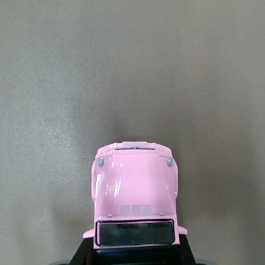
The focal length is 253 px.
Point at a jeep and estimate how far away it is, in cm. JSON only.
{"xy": [135, 188], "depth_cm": 14.2}
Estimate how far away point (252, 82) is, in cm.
19.3
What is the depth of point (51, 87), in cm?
17.5
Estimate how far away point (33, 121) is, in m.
0.174
